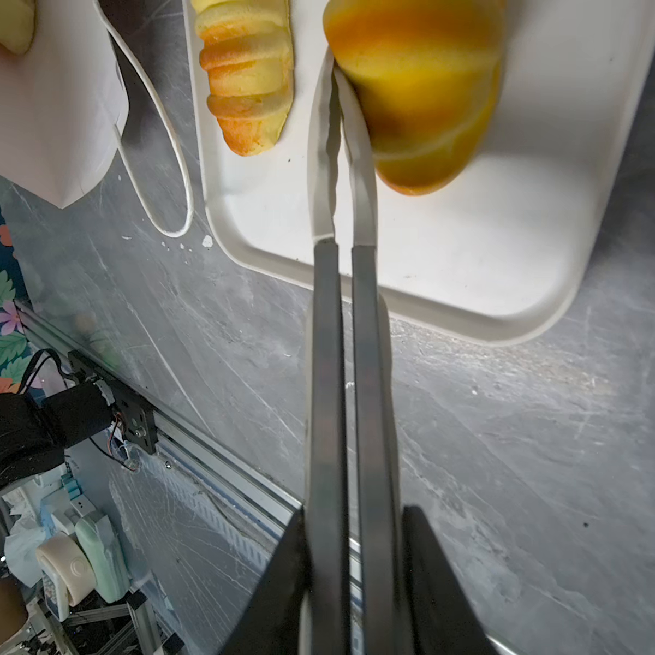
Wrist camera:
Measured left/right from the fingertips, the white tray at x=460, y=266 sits 51 millimetres to the right.
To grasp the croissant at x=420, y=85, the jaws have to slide right.
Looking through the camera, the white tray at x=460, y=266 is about 171 millimetres away.
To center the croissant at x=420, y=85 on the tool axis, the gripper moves 22 millimetres to the right and 96 millimetres up.
